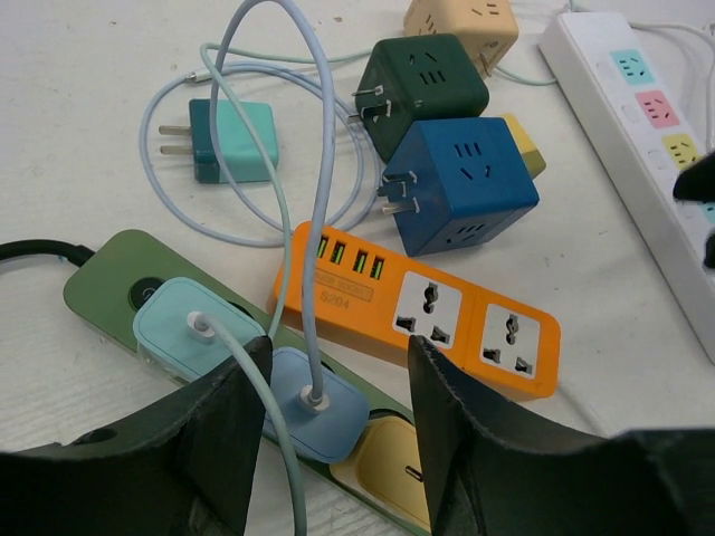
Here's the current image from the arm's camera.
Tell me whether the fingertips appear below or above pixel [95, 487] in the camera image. Above.
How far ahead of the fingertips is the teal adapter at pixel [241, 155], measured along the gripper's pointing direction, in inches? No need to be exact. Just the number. 5
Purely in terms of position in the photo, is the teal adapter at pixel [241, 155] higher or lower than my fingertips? Higher.
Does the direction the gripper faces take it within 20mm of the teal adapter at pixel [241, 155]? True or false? False.
